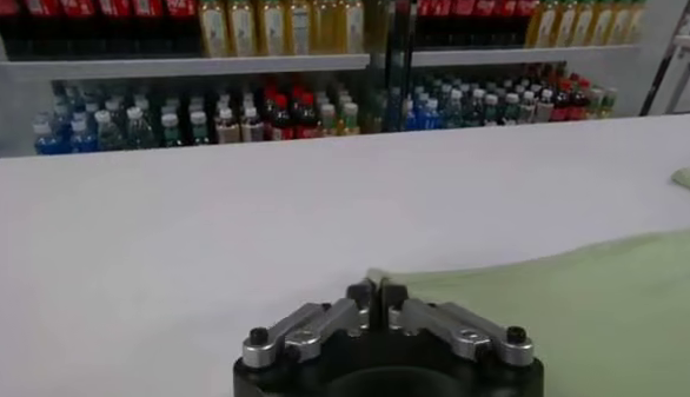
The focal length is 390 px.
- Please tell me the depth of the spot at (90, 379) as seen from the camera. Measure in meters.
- Maybe 0.184m.
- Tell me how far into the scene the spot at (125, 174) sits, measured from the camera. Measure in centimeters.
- The depth is 34.0cm.
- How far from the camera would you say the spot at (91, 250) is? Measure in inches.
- 10.2in from the camera.
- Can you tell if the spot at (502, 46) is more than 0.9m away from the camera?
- Yes.
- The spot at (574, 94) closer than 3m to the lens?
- Yes.
